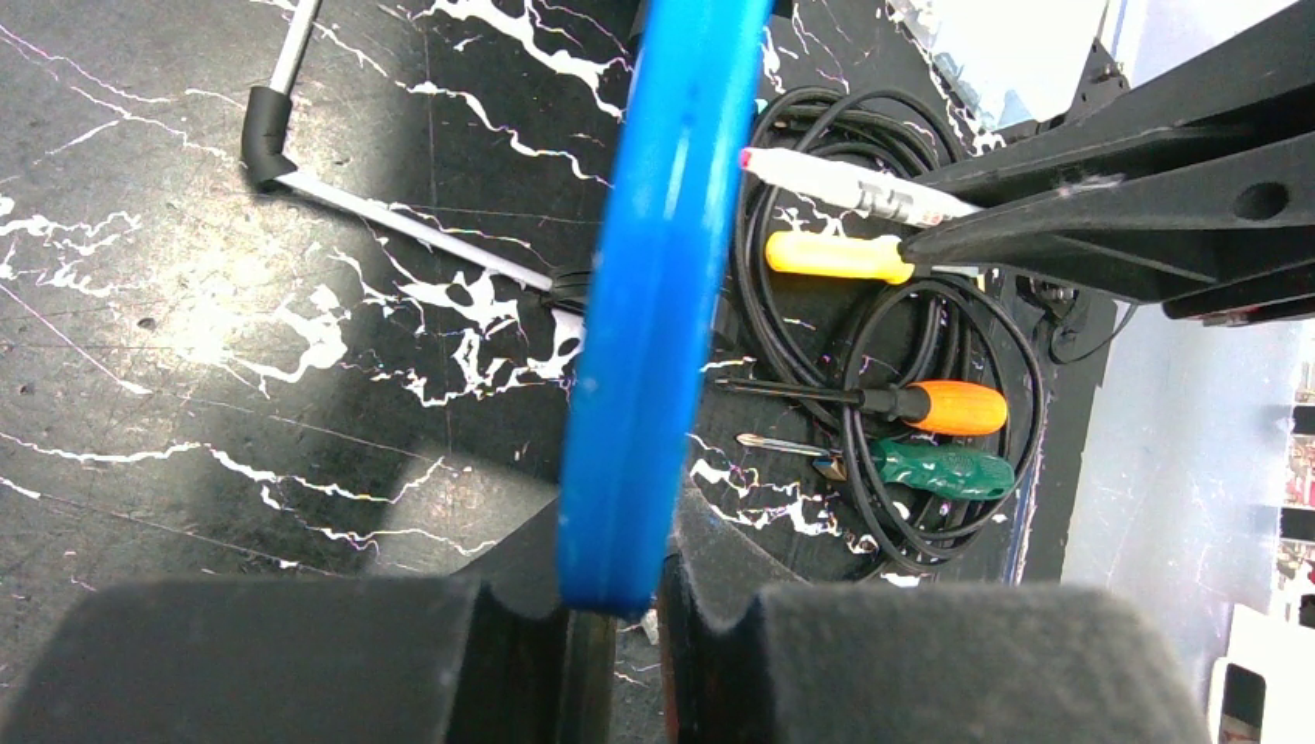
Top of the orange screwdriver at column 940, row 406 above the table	3.6 cm.
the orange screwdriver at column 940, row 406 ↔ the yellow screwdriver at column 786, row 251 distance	10.6 cm.
